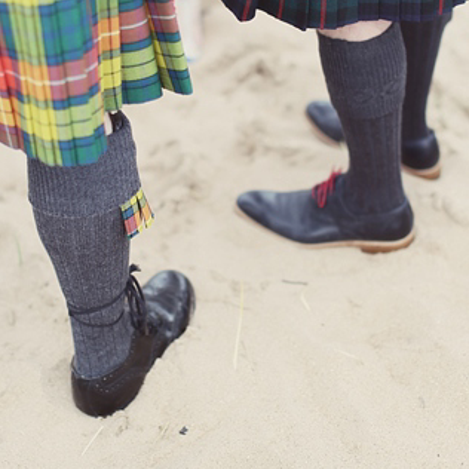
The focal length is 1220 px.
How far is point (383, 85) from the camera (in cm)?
171.2
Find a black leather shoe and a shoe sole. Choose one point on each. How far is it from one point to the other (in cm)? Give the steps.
Black leather shoe: at (328, 218), depth ≈ 191.9 cm
Shoe sole: at (349, 244), depth ≈ 191.9 cm
Gap in the image plane ≈ 5.1 cm
Depth gap = 191.9 − 191.9 = 0.0 cm
Total distance = √(gap in the image plane² + depth gap²) = √(5.1² + 0.0²) = 5.1 cm
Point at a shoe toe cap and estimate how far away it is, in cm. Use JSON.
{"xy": [171, 302], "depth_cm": 177.2}
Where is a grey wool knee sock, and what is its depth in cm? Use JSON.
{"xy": [91, 245], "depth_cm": 148.1}
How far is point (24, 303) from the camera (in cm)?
182.5
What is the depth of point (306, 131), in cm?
219.3
